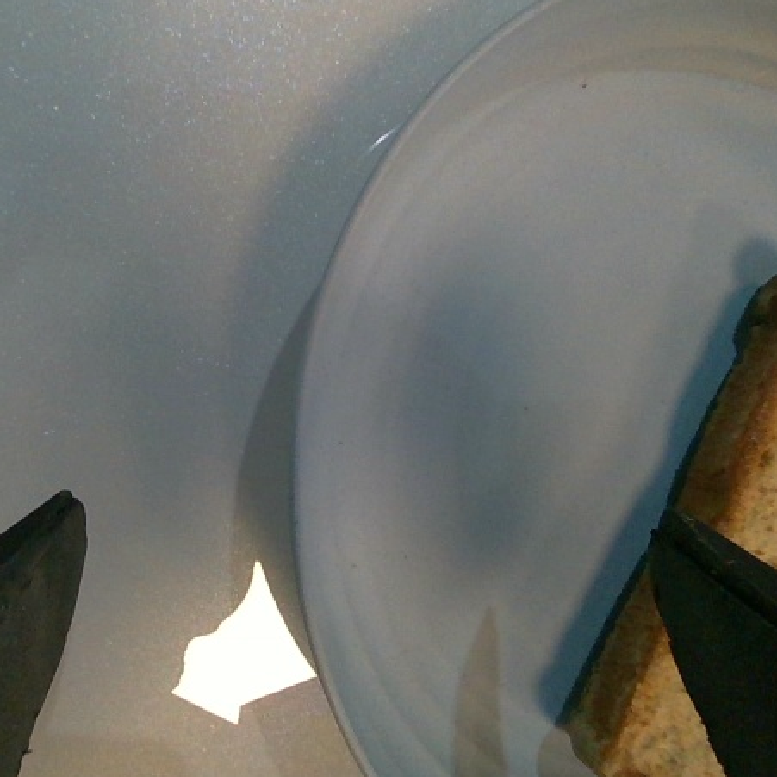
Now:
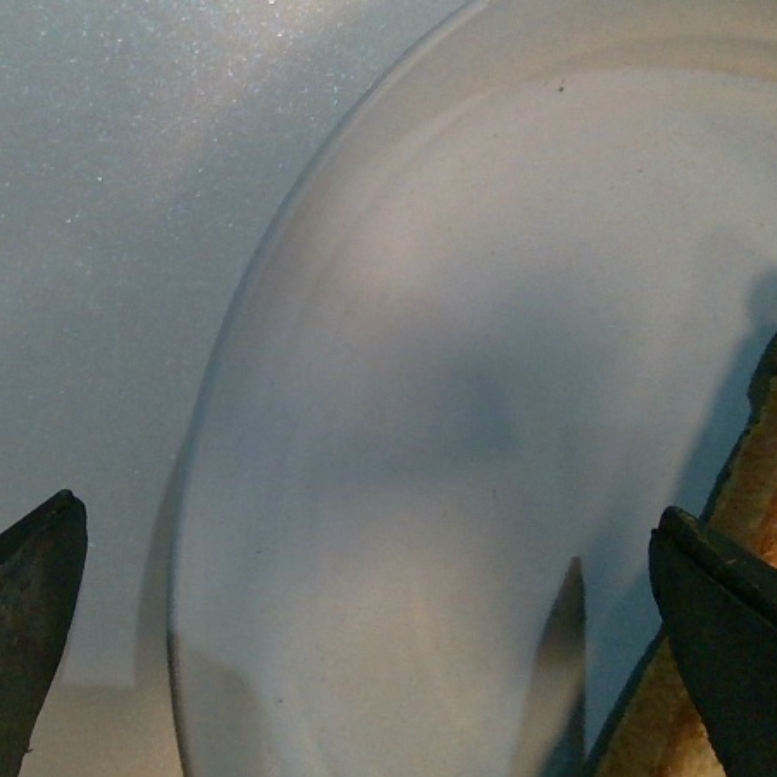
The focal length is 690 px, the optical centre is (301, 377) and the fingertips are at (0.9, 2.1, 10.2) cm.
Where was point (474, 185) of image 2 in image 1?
[510, 162]
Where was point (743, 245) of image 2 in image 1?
[729, 218]
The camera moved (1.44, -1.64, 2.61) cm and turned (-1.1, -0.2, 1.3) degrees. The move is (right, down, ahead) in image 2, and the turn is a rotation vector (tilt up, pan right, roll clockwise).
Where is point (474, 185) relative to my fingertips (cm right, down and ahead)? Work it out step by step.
Match in image 1: (510, 162)
Lens distortion: small
Corrected for the turn = (510, 162) rotated by (1.1, 0.2, -1.3) degrees = (509, 142)
Parallax in y = 142 - 185 = -43 px
Pixels from centre = 142 - 377 = -235 px
Depth = (focal length × move down - pixels from centre × move ahead) / parallax = (690 × (-1.64) - (-235) × 2.61) / (-43) = (-1131.6 - (-613.35)) / (-43) = -518.25 / (-43) = 12.1 cm
Right of the camera = (x - centre x) × depth / focal length = (474 - 301) × 12.1 / 690 = 3.0 cm
Down from the camera = (y - centre y) × depth / focal length = (185 - 377) × 12.1 / 690 = -3.4 cm
From the fingertips = (right, down, depth) - fingertips = (3.0, -3.4, 12.1) - (0.9, 2.1, 10.2) = (2.1, -5.5, 1.9) cm
Is that point where the fingertips would close? no
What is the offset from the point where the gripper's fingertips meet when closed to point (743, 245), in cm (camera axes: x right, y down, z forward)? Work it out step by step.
Match in image 1: (729, 218)
Lens distortion: small
Corrected for the turn = (729, 218) rotated by (1.1, 0.2, -1.3) degrees = (730, 194)
Parallax in y = 194 - 245 = -51 px
Pixels from centre = 194 - 377 = -183 px
Depth = (focal length × move down - pixels from centre × move ahead) / parallax = (690 × (-1.64) - (-183) × 2.61) / (-51) = (-1131.6 - (-477.63)) / (-51) = -653.97 / (-51) = 12.8 cm
Right of the camera = (x - centre x) × depth / focal length = (743 - 301) × 12.8 / 690 = 8.2 cm
Down from the camera = (y - centre y) × depth / focal length = (245 - 377) × 12.8 / 690 = -2.4 cm
From the fingertips = (right, down, depth) - fingertips = (8.2, -2.4, 12.8) - (0.9, 2.1, 10.2) = (7.3, -4.5, 2.6) cm
Is that point where the fingertips would close? no
